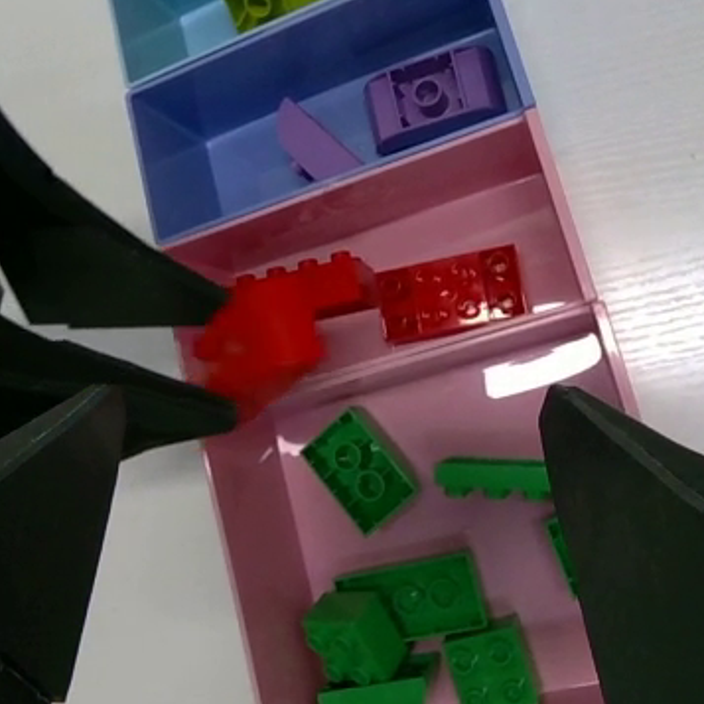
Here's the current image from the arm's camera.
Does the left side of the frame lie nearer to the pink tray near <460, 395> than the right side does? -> no
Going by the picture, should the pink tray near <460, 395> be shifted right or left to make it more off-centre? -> right
